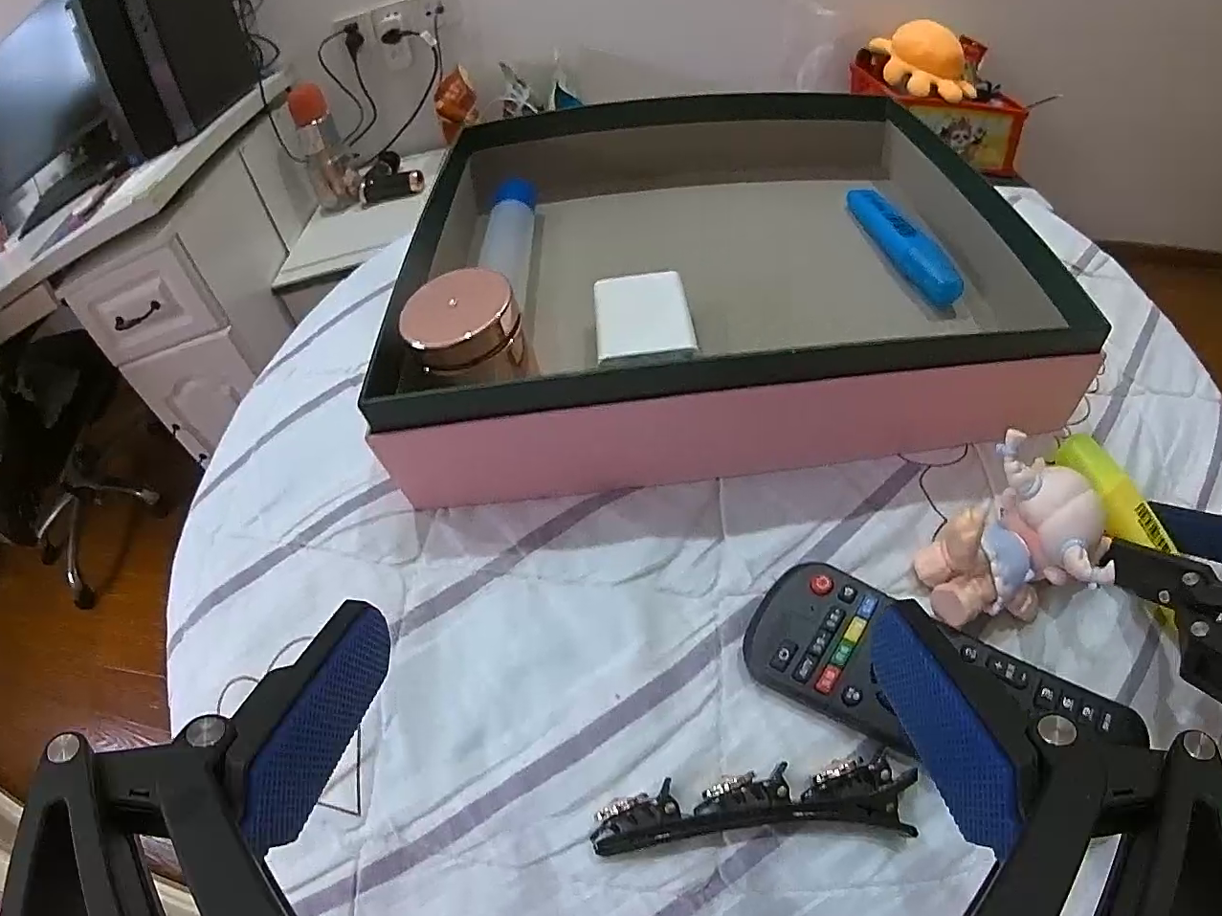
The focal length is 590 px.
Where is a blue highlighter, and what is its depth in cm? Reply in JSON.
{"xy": [903, 256], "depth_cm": 26.5}
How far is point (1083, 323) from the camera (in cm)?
18.2
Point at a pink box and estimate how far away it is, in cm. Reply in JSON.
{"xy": [736, 429], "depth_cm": 19.5}
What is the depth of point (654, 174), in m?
0.343
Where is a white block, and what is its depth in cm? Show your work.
Location: (645, 316)
Edges: (595, 321), (688, 309)
Size in the image = sqrt((688 - 595)**2 + (321 - 309)**2) = 94 px
Physical size ~ 3.8 cm
Depth = focal length * physical size / size in the image = 590 * 3.8 / 94 = 23.9 cm
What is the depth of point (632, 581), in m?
0.192
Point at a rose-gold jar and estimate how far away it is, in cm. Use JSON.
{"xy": [463, 319], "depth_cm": 20.1}
